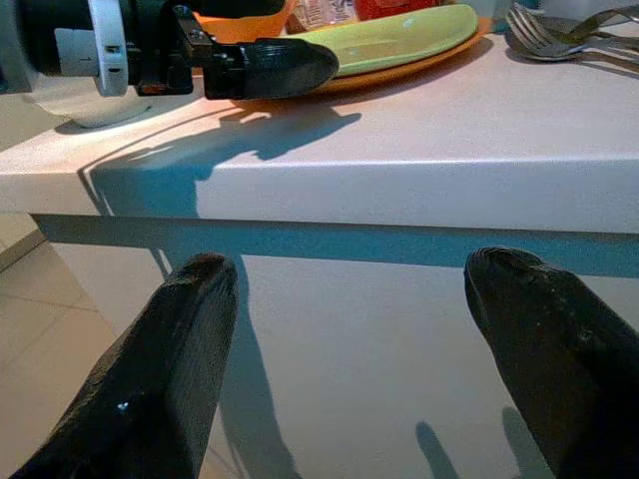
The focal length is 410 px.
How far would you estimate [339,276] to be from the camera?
0.26 m

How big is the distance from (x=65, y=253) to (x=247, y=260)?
8.29 inches

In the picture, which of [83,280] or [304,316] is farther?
[83,280]

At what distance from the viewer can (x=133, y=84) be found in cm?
19.2

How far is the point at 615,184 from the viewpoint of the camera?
0.520 ft

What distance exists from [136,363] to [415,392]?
0.947 feet

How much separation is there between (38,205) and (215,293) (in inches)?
12.41

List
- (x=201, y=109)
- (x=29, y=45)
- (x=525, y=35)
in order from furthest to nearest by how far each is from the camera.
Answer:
(x=201, y=109) → (x=525, y=35) → (x=29, y=45)

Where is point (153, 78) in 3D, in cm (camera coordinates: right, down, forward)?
(-7.7, -7.5, 19.4)

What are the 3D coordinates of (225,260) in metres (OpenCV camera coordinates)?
(-0.021, 0.007, 0.095)

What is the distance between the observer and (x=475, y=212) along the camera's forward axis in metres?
0.19

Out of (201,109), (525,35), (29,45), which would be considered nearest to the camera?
(29,45)

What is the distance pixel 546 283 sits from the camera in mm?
73

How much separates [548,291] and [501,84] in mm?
209

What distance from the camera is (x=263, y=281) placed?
295 millimetres

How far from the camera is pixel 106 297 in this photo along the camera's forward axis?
1.319ft

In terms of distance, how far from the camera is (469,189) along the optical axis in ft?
0.59

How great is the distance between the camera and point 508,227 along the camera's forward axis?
0.19 m

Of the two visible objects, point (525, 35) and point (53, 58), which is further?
point (525, 35)

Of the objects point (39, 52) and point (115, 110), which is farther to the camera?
point (115, 110)

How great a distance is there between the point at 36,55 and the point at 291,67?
0.11 m

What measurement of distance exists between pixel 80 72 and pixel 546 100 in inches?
8.94

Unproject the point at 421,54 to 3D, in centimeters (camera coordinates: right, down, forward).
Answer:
(7.3, -12.0, 26.7)
